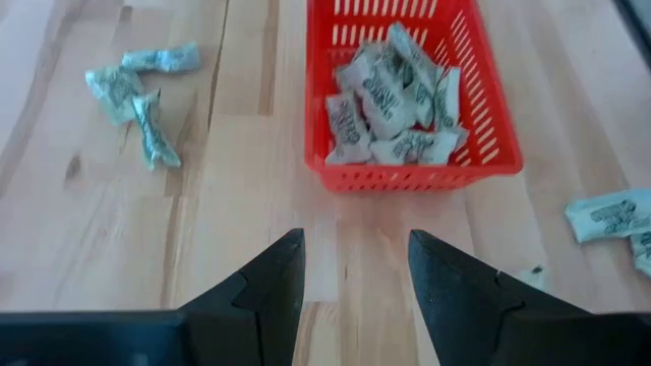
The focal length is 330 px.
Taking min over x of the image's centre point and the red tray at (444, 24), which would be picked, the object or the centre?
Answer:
the centre
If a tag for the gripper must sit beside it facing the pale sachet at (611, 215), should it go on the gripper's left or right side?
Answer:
right
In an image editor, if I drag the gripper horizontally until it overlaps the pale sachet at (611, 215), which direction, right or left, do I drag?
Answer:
right
